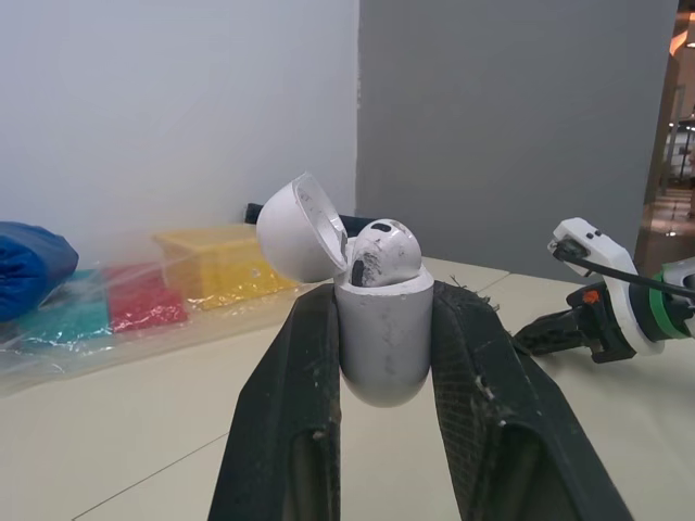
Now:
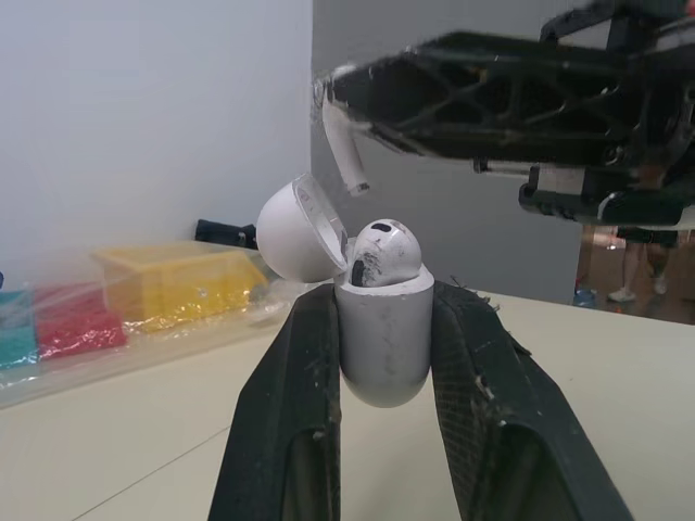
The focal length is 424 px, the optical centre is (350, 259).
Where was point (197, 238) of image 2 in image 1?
[247, 221]
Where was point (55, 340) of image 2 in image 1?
[127, 314]
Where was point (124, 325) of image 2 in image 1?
[187, 301]
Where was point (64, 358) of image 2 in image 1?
[136, 331]
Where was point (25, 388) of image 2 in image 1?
[104, 356]
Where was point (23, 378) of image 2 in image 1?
[101, 347]
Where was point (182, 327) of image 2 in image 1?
[240, 305]
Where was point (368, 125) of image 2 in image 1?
moved
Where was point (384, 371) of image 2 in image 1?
moved
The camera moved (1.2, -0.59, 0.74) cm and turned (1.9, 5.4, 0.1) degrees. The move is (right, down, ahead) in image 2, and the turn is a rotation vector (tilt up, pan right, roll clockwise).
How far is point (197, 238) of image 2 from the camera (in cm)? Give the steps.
In image 1: (247, 221)
Lens distortion: small
With the camera's turn undone = (247, 221) rotated by (-1.9, -5.4, -0.1) degrees = (204, 235)
Disparity in x = 204 - 197 = 7 px, too small to triangulate
Depth by eye: about 74.9 cm
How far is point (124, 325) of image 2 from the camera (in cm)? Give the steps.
In image 1: (187, 301)
Lens distortion: small
With the camera's turn undone = (187, 301) rotated by (-1.9, -5.4, -0.1) degrees = (139, 318)
Disparity in x = 139 - 124 = 15 px
Pixels from centre = 139 - 350 = -211 px
Depth = (focal length * move right - pixels from centre * move ahead) / disparity = (424 * 1.2 - (-211) * 0.74) / 15 = (508.8 - (-156.14)) / 15 = 664.94 / 15 = 44.3 cm
